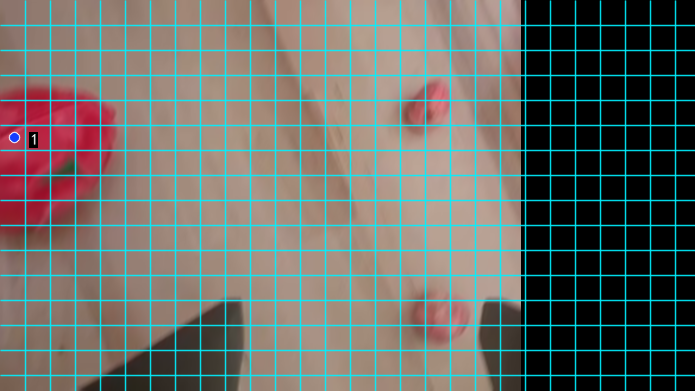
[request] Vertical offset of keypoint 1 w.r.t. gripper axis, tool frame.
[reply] Up by 27 mm.
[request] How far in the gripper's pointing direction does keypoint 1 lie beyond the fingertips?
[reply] 71 mm.
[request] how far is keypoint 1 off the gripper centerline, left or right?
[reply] Left by 113 mm.
